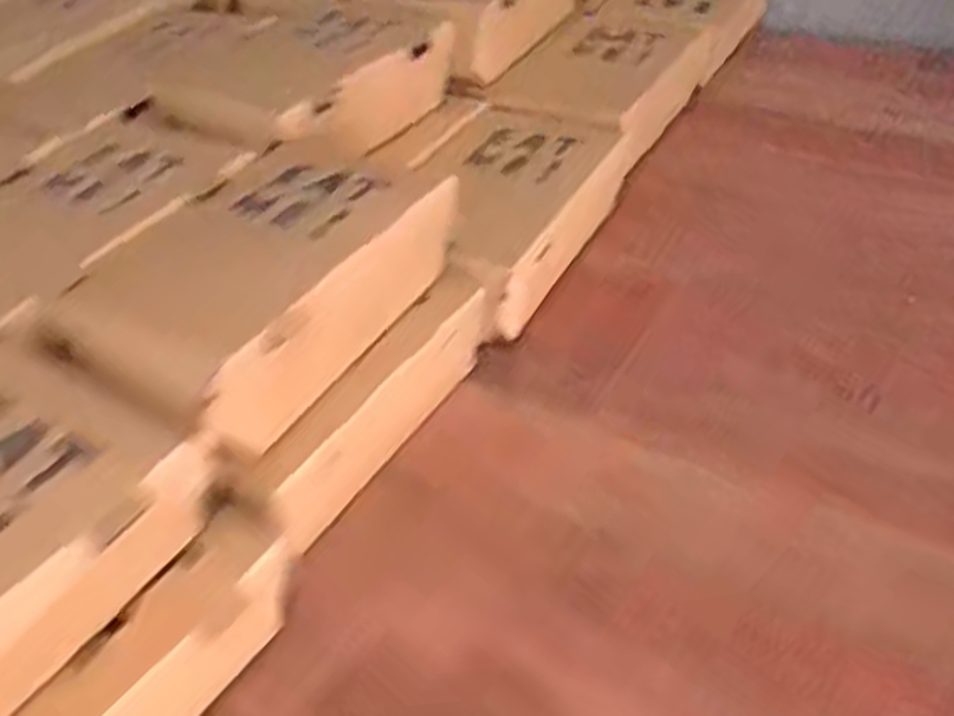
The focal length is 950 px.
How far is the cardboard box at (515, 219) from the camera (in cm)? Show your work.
Edges: (382, 145), (519, 335)
Actual size ≈ 12.6 cm
Size in pixels = √((519 − 382)² + (335 − 145)²) = 234 px
Depth = focal length × actual size / size in pixels = 950 × 12.6 / 234 = 51.2 cm
